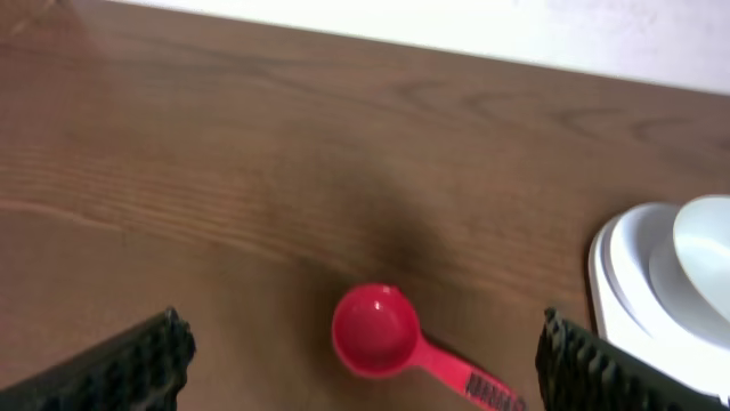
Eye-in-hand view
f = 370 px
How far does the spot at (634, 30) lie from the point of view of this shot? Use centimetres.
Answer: 45.4
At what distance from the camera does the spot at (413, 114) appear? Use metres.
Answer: 0.443
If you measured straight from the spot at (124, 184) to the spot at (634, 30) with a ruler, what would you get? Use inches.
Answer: 24.1
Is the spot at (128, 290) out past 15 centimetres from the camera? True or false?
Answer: True.
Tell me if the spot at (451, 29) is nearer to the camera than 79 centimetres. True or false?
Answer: True.
